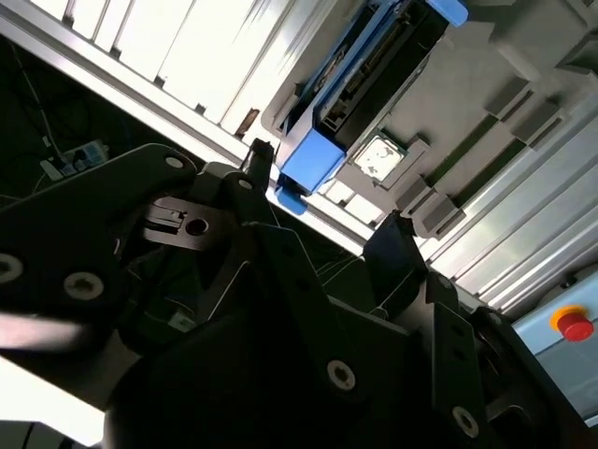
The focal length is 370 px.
> Which has the larger distance to the camera, pixel [486, 120] or pixel [18, 126]?
Pixel [18, 126]
> From where this photo was taken, how far away is pixel [543, 270] (centimeters)? Round it. Don't use digits.
Forty centimetres
> I'd like the distance from the camera to pixel [85, 28]. [centimeters] Round it. Don't use digits.
Twenty-nine centimetres
> What's the camera depth reading for pixel [448, 371] (centimeters)? Round it. Don't use digits.
Eight centimetres
> Is it the case that pixel [434, 57] lies farther from the camera than pixel [476, 276]? Reply YES or NO.
NO
